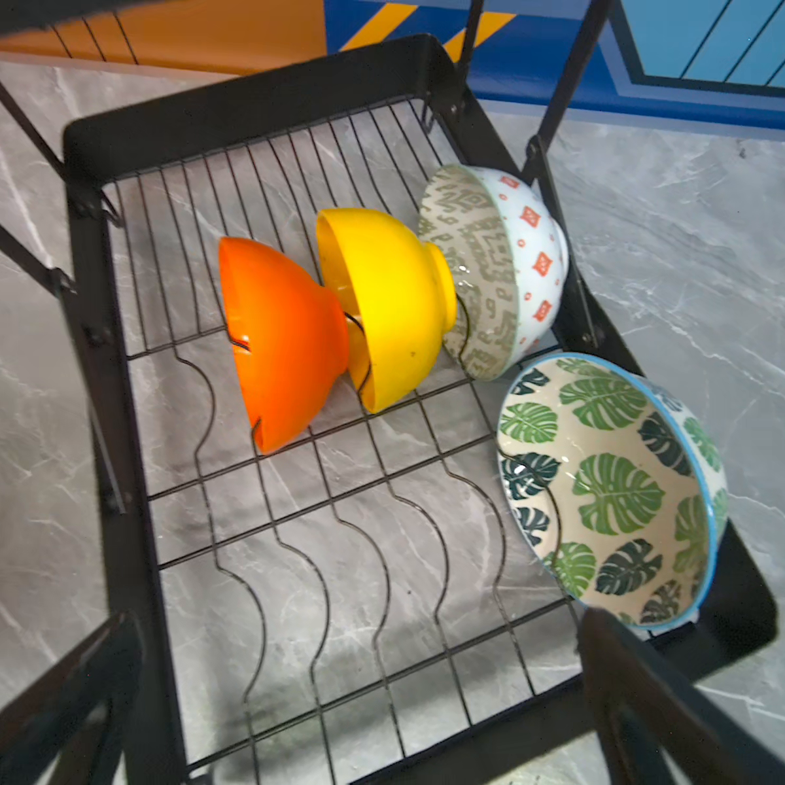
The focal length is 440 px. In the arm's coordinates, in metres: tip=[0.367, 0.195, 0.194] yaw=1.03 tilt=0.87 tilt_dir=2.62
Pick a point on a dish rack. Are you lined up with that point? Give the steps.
Dish rack: at (262, 102)
Where the gripper would land if it went straight down: (371, 603)
Error right in the picture ≈ -0.083 m
Error up in the picture ≈ 0.328 m
Picture right, in the arm's axes = (cos(yaw), sin(yaw)) = (cos(1.03), sin(1.03)) = (0.515, 0.857)
Picture up, in the arm's axes = (-sin(yaw), cos(yaw)) = (-0.857, 0.515)
Move = error right * picture right + error up * picture up = -0.083 * (0.515, 0.857) + 0.328 * (-0.857, 0.515) = (-0.324, 0.098) m
Goal = tip + move = (0.367, 0.195) + (-0.324, 0.098) = (0.043, 0.293) m
Distance to move = sqrt((-0.324)^2 + 0.098^2) = 0.338 m
Lined up (within 0.02 m)? 0.338 >= 0.02, so no
